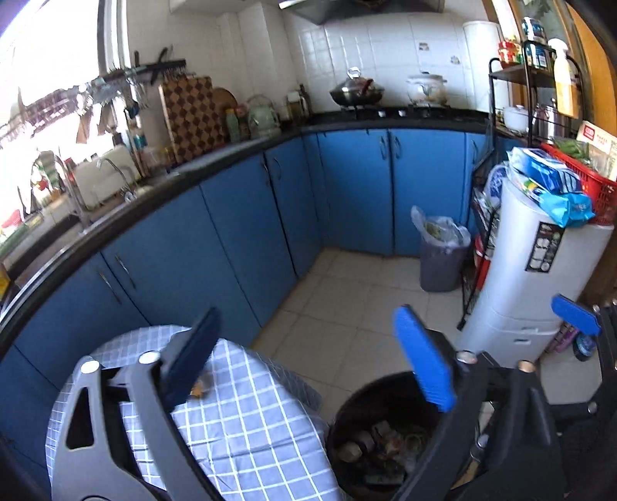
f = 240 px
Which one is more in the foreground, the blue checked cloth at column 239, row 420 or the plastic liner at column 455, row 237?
The blue checked cloth
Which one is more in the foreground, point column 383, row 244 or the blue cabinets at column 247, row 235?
The blue cabinets at column 247, row 235
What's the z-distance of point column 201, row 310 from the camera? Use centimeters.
74.4 centimeters
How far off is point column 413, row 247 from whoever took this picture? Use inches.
50.1 inches
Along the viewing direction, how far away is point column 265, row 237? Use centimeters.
102.7 centimeters
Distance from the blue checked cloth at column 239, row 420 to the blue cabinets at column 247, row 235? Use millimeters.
757 millimeters
